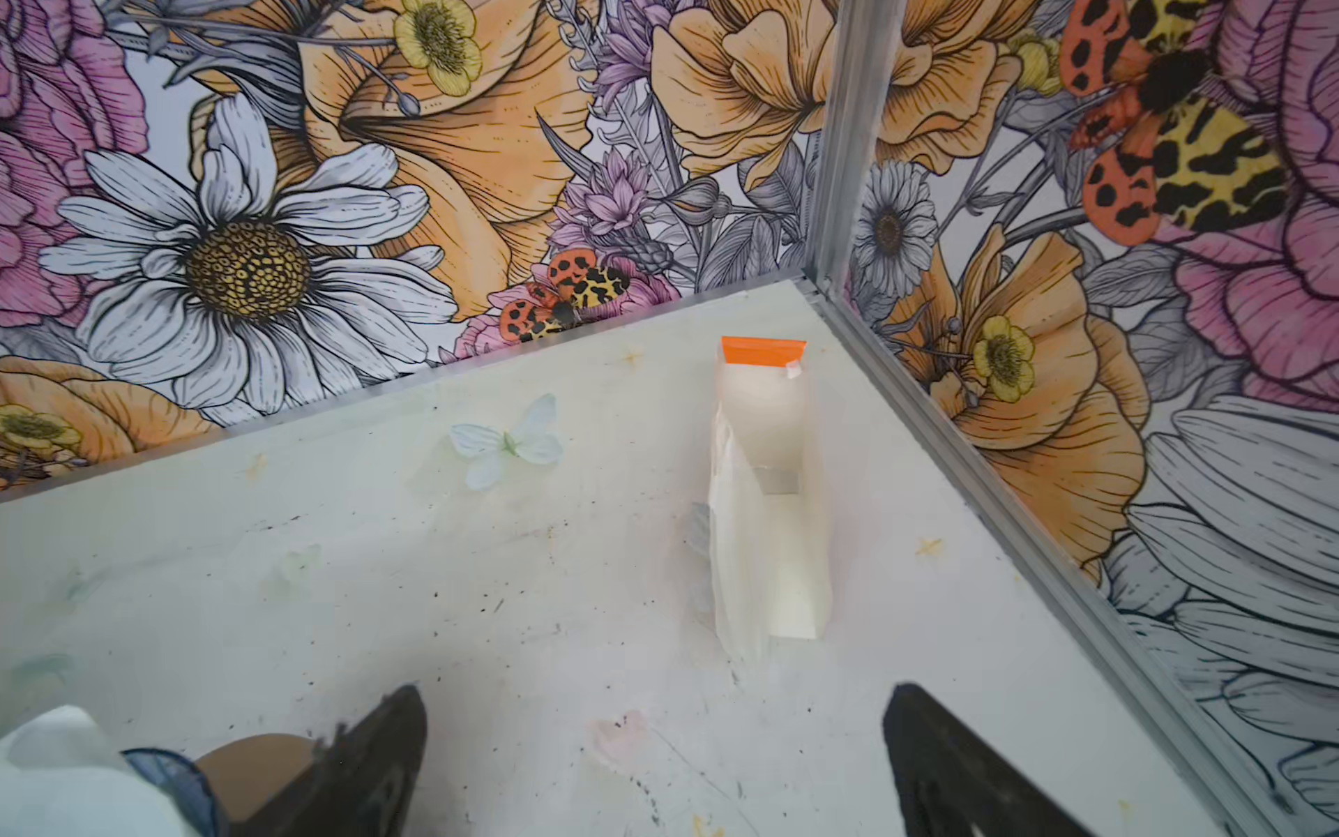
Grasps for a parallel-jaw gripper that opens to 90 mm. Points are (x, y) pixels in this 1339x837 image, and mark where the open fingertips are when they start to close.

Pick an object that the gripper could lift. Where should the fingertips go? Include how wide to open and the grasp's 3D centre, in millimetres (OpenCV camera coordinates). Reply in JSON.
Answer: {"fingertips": [[690, 445], [840, 437]], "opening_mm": 89, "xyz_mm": [65, 0, 284]}

